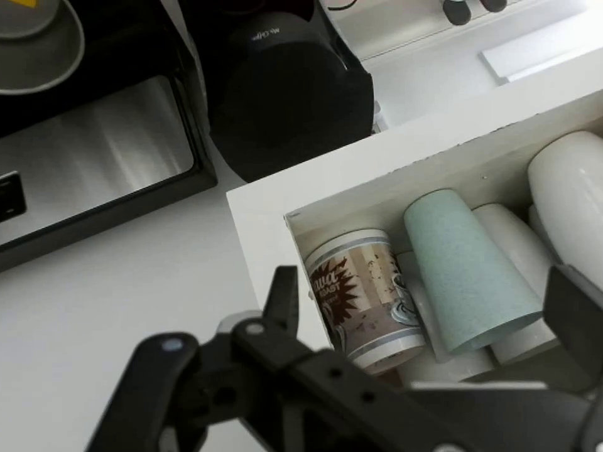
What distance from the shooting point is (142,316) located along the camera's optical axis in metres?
0.686

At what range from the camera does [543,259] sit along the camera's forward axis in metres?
0.425

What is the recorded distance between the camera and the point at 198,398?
0.368ft

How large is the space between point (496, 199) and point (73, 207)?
0.546 m

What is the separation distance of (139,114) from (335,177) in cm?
43.0

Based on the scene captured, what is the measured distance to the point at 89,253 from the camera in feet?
2.408

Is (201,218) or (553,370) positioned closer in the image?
(553,370)

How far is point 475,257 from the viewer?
14.15 inches

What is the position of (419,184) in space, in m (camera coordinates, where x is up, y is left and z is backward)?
(0.035, -0.100, -0.382)

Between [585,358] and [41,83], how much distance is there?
27.80 inches

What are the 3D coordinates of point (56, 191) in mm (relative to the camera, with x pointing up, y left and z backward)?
(48, 338, -668)

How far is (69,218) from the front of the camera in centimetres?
65.3

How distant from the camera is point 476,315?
0.339m

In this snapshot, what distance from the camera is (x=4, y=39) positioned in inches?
25.77

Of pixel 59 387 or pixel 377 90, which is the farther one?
pixel 377 90

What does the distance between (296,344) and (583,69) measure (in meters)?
0.368

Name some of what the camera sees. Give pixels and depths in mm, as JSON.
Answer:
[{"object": "similar pale cup", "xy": [465, 270], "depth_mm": 357}]

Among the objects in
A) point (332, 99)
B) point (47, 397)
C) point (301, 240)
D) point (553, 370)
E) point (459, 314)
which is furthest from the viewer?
point (47, 397)
